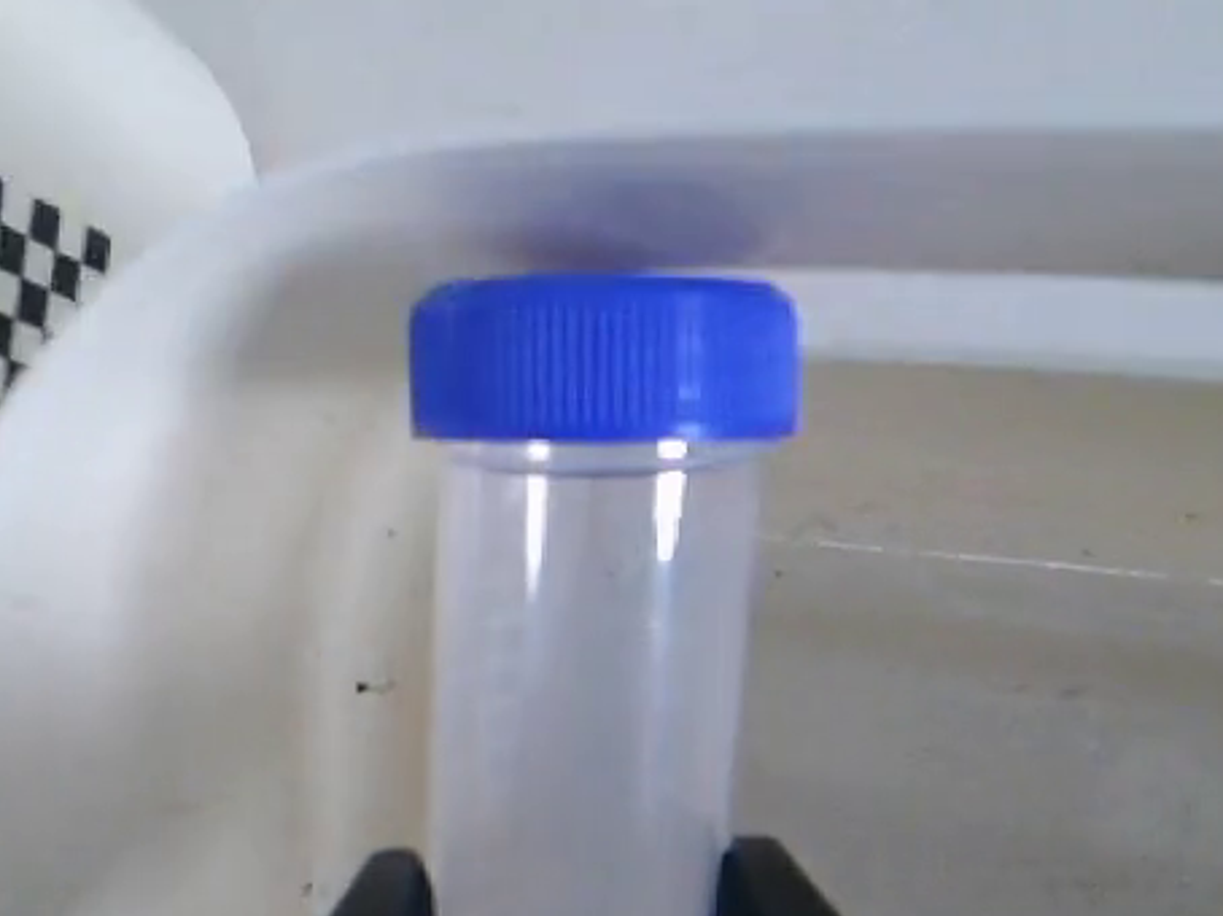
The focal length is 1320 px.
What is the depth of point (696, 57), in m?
0.26
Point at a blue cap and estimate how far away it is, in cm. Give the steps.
Location: (537, 356)
Edge pixels: (410, 359), (798, 359)
Size in pixels = 798 - 410 = 388 px
True size ≈ 3.0 cm
Distance from the camera = focal length * true size / size in pixels = 1320 * 3.0 / 388 = 10.2 cm
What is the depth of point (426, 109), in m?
0.27
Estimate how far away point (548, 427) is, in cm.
9.4
